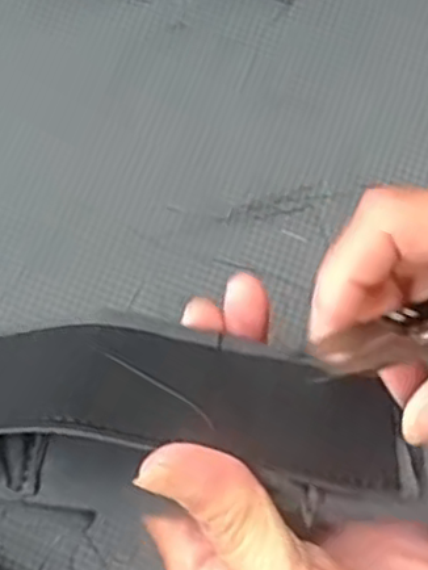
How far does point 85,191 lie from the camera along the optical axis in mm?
347

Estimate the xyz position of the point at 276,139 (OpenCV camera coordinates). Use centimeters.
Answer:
(2.7, -6.3, 35.0)

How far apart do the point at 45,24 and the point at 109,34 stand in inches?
1.16

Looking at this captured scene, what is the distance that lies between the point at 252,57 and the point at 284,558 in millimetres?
221

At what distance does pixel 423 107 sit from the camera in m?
0.357

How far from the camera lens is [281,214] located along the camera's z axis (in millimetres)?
345

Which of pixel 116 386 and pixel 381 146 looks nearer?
pixel 116 386

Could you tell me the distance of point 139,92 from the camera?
1.159ft

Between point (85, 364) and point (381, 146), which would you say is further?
point (381, 146)

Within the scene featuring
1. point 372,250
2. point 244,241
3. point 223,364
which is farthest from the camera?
point 244,241

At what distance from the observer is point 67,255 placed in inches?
13.40

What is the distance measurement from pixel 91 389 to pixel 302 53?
200 mm

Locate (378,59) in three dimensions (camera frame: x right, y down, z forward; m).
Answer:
(0.074, -0.101, 0.361)

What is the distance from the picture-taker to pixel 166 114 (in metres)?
0.353

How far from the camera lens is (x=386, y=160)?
1.148 ft

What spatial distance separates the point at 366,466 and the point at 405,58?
0.673 feet

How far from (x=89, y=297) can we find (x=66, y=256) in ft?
0.066

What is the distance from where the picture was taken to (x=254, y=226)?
0.344 metres

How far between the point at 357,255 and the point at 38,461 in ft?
0.353

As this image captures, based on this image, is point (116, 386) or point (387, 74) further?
point (387, 74)

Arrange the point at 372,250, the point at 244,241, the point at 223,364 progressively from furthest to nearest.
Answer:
1. the point at 244,241
2. the point at 223,364
3. the point at 372,250

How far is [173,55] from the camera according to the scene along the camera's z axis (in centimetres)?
35.6

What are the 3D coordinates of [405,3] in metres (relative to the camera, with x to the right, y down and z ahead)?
(0.087, -0.128, 0.365)
